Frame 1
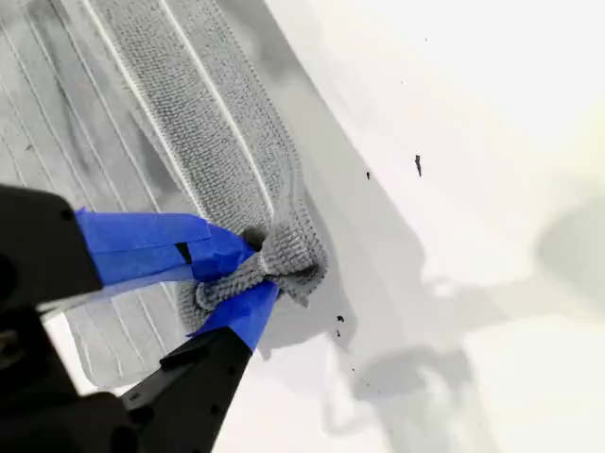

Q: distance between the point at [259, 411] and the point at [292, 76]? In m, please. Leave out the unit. 0.181
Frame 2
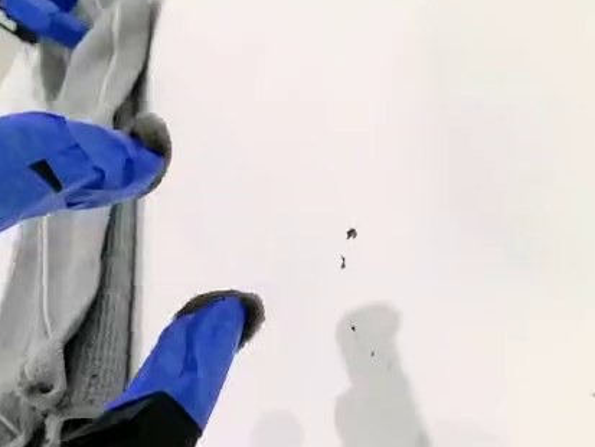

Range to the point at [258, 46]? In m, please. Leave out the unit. 0.254
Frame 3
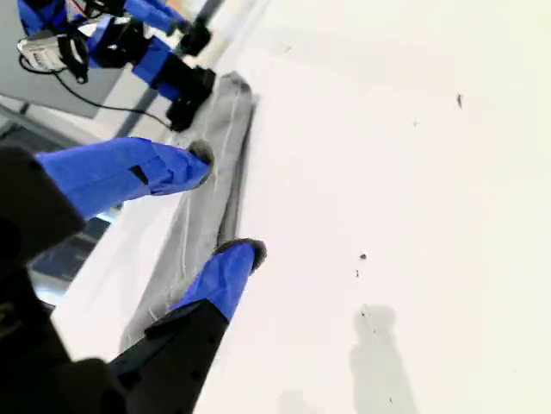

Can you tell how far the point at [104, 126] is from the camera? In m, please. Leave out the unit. 2.001
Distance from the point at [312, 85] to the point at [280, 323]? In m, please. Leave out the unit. 0.189
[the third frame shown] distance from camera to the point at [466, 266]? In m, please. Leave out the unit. 0.146
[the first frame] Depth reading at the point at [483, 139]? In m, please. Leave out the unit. 0.160
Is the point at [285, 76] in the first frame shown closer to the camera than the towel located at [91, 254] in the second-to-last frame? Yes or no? yes
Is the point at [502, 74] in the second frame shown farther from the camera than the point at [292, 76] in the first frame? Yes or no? no
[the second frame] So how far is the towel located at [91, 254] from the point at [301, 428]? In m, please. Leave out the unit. 0.131
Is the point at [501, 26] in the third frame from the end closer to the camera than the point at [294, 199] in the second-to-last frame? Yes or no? yes
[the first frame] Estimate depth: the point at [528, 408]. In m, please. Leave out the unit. 0.176
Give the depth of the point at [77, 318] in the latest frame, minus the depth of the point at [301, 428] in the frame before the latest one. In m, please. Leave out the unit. 0.398
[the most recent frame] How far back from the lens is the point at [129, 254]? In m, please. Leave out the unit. 0.506
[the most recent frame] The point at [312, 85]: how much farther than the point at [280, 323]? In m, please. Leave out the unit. 0.099
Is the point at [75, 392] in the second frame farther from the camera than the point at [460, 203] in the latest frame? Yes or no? yes
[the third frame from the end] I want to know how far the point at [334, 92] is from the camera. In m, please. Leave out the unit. 0.181
